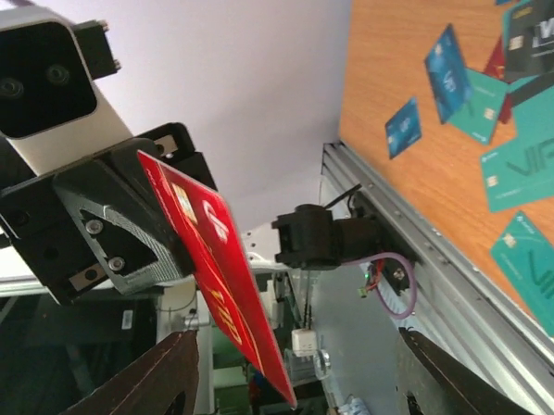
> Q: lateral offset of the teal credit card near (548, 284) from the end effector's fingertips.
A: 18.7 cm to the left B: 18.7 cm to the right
B: 18.7 cm to the right
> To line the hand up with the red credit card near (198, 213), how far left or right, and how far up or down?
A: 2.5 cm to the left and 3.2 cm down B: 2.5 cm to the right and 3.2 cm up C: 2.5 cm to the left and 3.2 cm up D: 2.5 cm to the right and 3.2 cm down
C: 2.5 cm to the left and 3.2 cm up
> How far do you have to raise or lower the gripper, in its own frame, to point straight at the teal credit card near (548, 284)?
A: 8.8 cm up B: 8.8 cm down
B: 8.8 cm down
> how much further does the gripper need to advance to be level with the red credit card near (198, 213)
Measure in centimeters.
1.4 cm
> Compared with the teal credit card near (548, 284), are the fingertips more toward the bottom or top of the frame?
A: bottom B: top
A: bottom
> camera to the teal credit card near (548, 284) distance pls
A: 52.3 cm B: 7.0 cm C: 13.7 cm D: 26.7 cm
D: 26.7 cm
